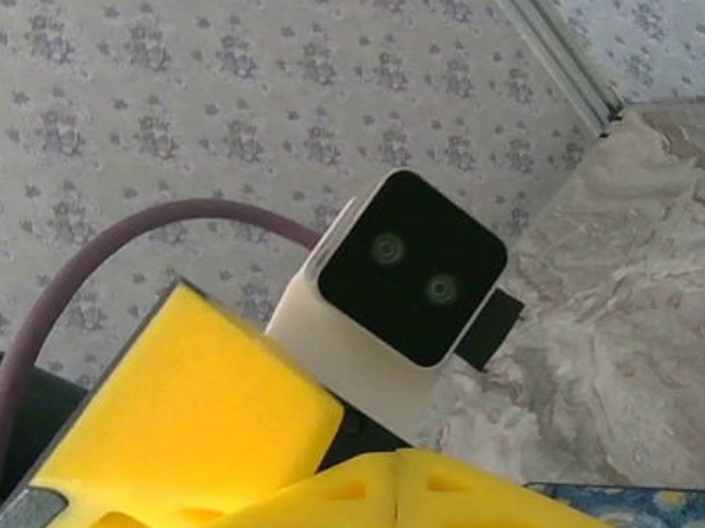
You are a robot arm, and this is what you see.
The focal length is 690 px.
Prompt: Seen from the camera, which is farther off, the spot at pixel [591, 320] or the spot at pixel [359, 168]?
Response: spot at pixel [359, 168]

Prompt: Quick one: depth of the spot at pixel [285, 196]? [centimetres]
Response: 75.2

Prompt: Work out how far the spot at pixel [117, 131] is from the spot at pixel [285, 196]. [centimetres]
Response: 18.2

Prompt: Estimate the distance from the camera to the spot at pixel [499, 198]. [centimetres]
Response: 85.2

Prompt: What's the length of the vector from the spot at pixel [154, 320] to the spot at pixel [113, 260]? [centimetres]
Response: 63.3

